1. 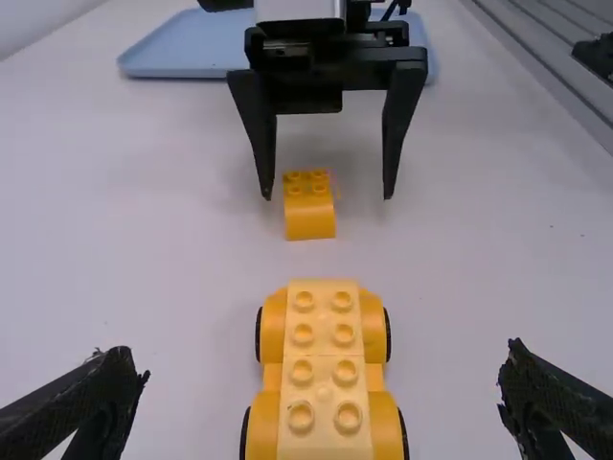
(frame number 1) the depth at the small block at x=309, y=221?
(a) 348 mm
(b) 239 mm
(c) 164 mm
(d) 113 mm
b

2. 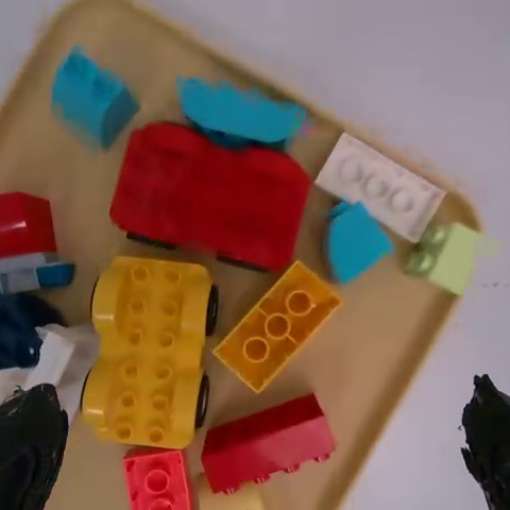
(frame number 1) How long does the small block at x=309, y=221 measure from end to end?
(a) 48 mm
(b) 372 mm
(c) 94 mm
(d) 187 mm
a

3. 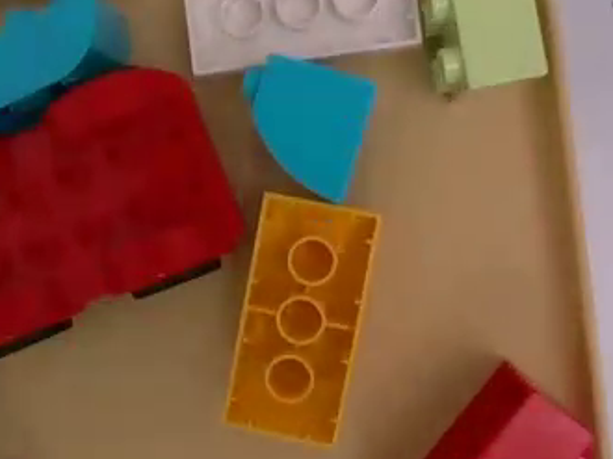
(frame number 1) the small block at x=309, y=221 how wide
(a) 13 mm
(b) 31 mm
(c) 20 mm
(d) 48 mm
b

